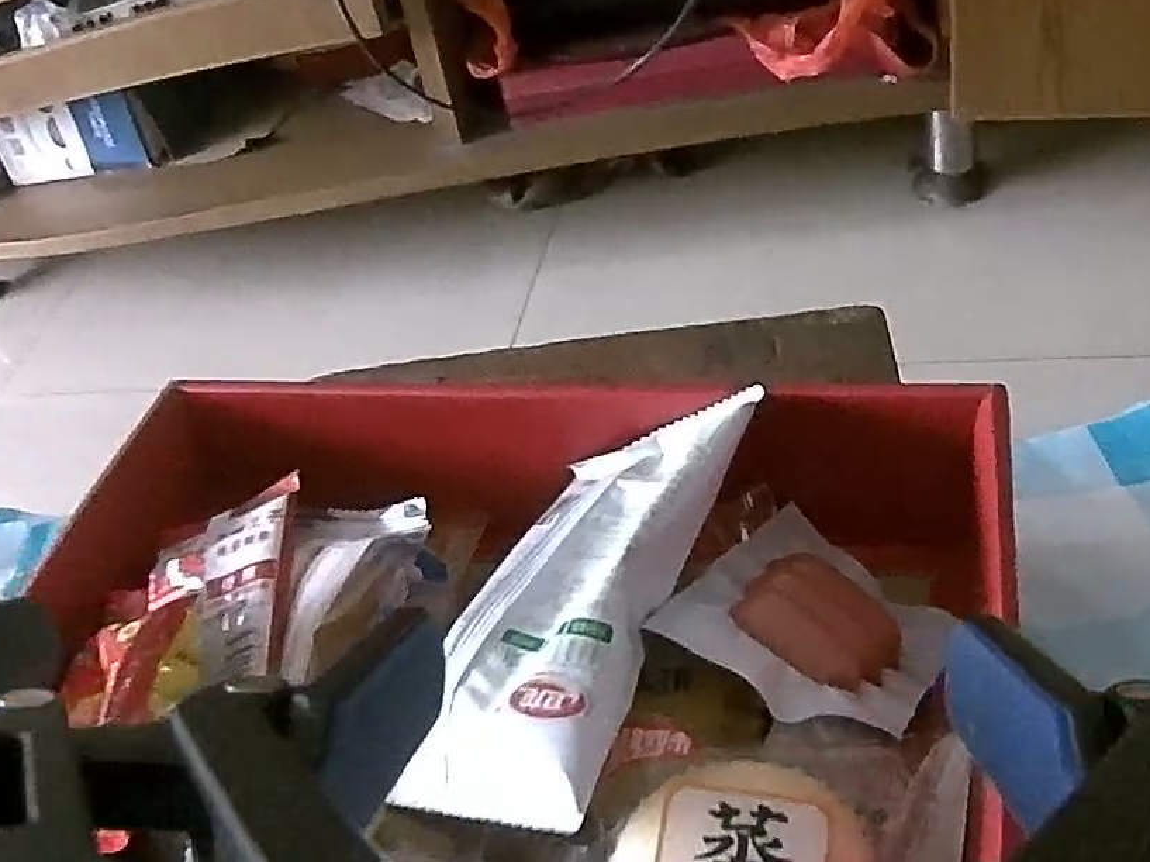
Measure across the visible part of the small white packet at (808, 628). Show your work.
Physical span ≈ 6.7 cm
Opposite edges: (713, 563), (918, 704)
Span in pixels = √((918 − 713)² + (704 − 563)²) = 249 px
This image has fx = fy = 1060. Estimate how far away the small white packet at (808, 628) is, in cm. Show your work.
Depth = focal length × physical span / span in pixels = 1060 × 6.7 / 249 = 28.5 cm
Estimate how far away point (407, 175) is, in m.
0.844
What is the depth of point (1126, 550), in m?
0.316
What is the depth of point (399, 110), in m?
0.910
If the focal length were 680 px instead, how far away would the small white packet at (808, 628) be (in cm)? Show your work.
Depth = focal length × physical span / span in pixels = 680 × 6.7 / 249 = 18.3 cm
